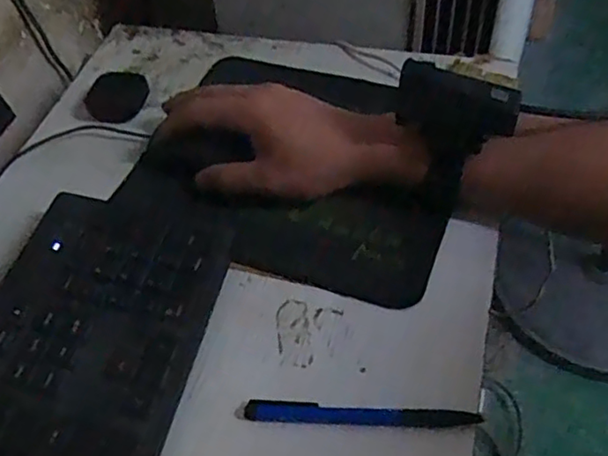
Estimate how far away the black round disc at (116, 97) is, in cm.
54.1
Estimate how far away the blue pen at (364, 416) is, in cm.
35.3
